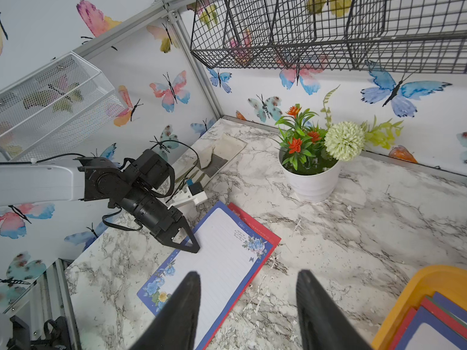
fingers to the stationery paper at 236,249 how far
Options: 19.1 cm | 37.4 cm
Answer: 37.4 cm
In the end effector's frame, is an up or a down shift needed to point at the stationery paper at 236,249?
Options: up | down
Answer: down
